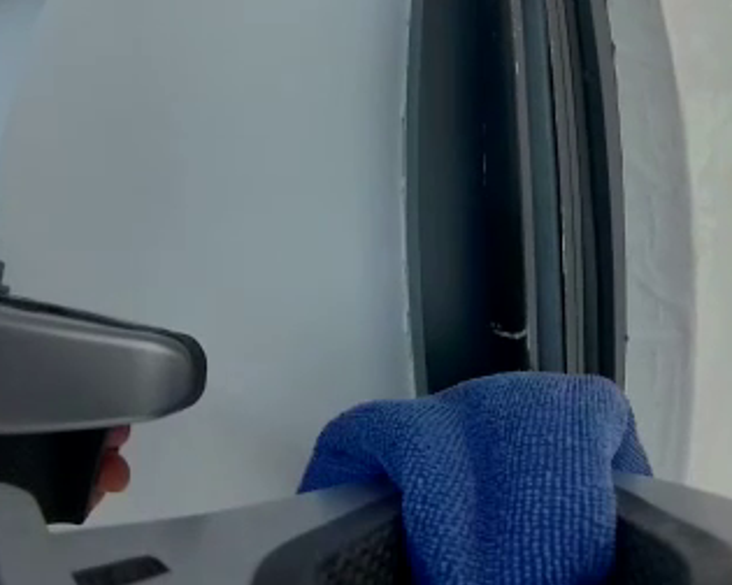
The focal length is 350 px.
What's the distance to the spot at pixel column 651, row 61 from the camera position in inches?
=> 4.2 in
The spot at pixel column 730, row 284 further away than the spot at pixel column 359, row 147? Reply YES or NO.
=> NO
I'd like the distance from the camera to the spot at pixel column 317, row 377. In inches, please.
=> 7.6 in
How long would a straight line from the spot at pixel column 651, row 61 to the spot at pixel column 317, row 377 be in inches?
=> 9.1 in
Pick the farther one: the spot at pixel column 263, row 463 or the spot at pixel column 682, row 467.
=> the spot at pixel column 263, row 463
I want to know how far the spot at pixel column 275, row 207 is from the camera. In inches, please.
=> 7.5 in
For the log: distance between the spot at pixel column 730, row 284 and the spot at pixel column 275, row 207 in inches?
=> 8.6 in
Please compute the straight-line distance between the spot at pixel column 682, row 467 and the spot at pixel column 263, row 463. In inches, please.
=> 8.5 in
